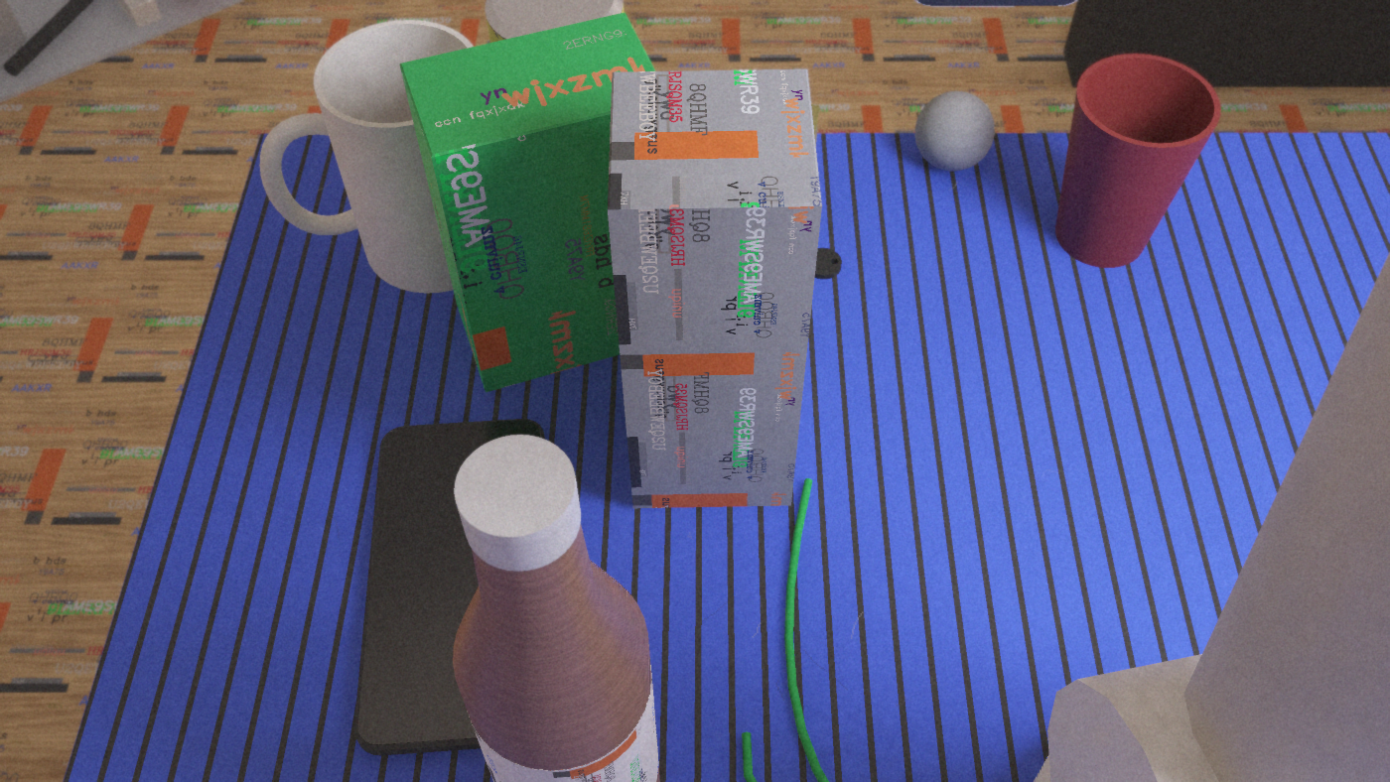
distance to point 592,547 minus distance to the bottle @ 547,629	8.8 inches.
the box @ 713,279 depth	18.0 inches.
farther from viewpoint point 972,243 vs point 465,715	Point 972,243.
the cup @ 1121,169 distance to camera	23.8 inches.
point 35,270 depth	71.8 inches.
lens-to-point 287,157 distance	28.4 inches.
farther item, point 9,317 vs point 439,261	Point 9,317.
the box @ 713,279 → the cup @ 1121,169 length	10.0 inches.
